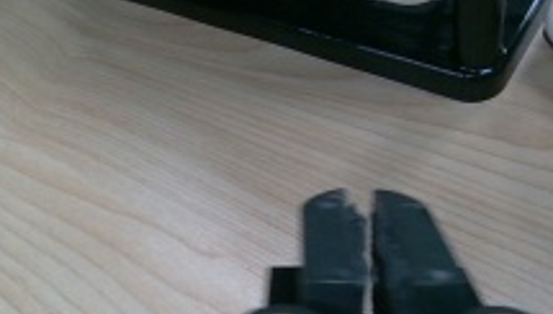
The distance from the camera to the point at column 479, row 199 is 18.2 cm.
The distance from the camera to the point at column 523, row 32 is 20.7 cm.
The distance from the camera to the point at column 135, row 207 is 21.9 cm.
